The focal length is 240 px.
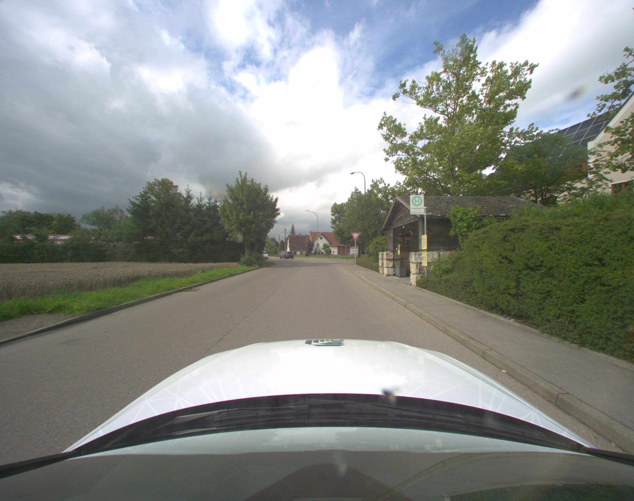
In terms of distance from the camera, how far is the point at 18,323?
5.00 meters

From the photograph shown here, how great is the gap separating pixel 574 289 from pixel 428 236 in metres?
5.90

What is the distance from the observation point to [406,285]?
9184 mm

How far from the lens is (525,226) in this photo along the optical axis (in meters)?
4.06

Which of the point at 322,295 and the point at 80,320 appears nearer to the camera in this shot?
the point at 80,320

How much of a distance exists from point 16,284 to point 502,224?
11730 mm

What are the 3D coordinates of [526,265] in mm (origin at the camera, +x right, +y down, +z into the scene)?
(3336, 266, 3851)

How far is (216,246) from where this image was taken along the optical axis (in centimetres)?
2722

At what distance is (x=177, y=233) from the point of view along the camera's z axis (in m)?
26.0

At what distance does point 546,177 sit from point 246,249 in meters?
24.5

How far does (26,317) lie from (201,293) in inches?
177

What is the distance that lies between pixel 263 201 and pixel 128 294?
18222 mm

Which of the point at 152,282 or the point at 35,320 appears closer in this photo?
the point at 35,320

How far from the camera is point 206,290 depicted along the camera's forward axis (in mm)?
10008

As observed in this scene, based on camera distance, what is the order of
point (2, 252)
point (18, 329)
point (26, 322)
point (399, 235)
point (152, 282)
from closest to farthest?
1. point (18, 329)
2. point (26, 322)
3. point (152, 282)
4. point (399, 235)
5. point (2, 252)

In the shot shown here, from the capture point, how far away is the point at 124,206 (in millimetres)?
26317

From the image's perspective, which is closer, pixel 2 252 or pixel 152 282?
pixel 152 282

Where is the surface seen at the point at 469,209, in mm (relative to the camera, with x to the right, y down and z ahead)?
(5123, -1339, 8193)

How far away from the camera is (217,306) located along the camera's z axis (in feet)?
22.2

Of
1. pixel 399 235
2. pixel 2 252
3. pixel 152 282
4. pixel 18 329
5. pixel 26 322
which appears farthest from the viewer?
pixel 2 252

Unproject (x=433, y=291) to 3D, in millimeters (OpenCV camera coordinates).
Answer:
(3435, 1278, 7287)

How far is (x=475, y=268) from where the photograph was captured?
502 cm

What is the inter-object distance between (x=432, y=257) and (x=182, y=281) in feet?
35.4
